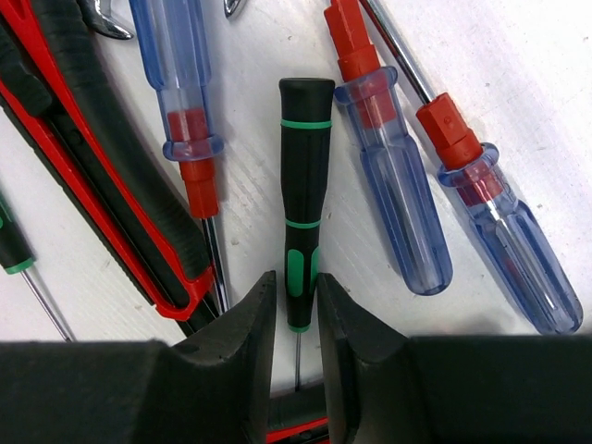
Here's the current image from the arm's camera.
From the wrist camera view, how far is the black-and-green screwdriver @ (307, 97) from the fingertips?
7 cm.

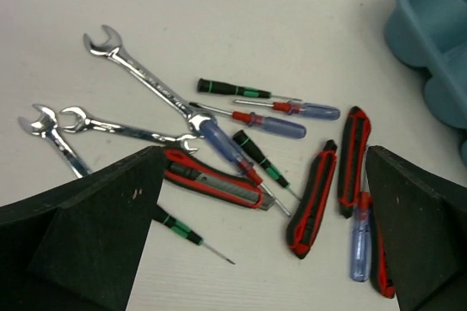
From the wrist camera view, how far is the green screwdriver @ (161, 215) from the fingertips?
26 cm.

